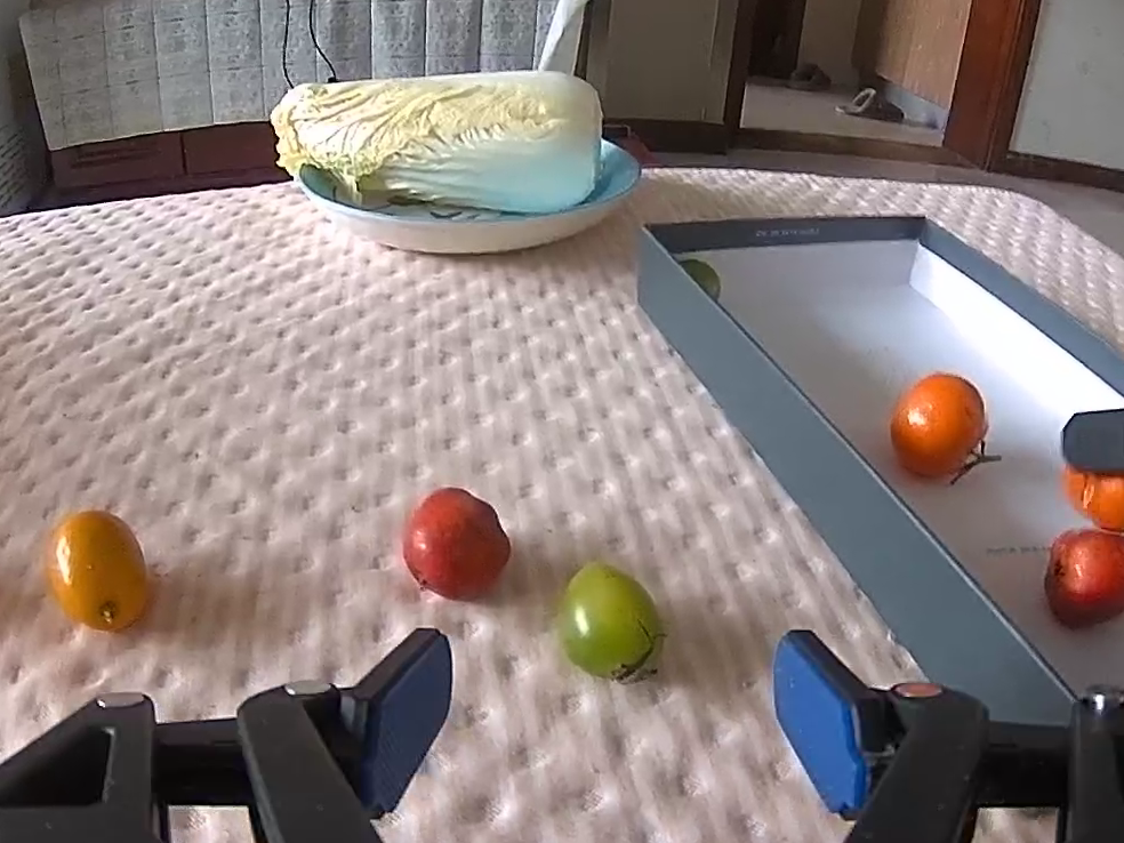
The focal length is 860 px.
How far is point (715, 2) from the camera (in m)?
2.03
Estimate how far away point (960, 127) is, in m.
2.61
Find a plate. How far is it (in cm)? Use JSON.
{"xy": [423, 230], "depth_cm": 41.9}
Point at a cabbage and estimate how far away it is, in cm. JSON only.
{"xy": [505, 142], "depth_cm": 44.7}
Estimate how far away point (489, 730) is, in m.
0.21
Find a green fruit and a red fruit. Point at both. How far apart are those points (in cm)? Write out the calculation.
Green fruit: at (607, 627), depth ≈ 22.2 cm
Red fruit: at (455, 544), depth ≈ 23.9 cm
Offset across the image ≈ 4.8 cm
Depth offset = 23.9 - 22.2 = 1.7 cm
Total distance = sqrt(offset across the image^2 + depth offset^2) = sqrt(4.8^2 + 1.7^2) = 5.1 cm
